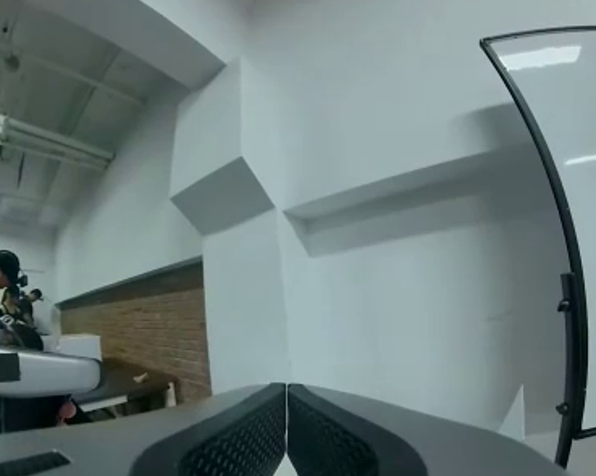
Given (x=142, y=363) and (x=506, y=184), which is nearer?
(x=506, y=184)

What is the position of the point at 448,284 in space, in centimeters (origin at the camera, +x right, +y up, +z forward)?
(45.3, -13.3, 65.8)

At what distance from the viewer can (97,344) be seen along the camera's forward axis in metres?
1.332

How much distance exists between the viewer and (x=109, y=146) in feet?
7.348

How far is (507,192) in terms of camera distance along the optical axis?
606mm

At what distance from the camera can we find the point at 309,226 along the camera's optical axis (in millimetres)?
946

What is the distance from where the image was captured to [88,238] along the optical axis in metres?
2.193

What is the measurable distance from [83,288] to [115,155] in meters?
1.466

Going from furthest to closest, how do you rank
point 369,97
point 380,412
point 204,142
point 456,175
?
point 204,142 > point 369,97 > point 456,175 > point 380,412

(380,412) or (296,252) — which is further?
(296,252)

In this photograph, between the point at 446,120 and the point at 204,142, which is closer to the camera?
the point at 446,120

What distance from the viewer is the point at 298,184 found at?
81.2cm

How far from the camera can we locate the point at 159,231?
1.315m

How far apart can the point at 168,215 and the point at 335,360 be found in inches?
45.06

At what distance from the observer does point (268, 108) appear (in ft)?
3.069

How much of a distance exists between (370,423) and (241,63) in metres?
1.109

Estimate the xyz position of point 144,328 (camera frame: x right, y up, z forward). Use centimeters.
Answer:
(-112.1, -63.8, 151.9)

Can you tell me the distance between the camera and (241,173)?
76.0cm

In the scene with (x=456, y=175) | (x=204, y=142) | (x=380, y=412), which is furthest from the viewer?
(x=204, y=142)

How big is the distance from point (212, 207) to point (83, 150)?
2233mm

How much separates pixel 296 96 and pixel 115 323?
230.5 centimetres

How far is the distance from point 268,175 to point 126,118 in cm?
226.2

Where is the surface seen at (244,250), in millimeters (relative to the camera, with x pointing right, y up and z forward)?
(-190, -45, 853)
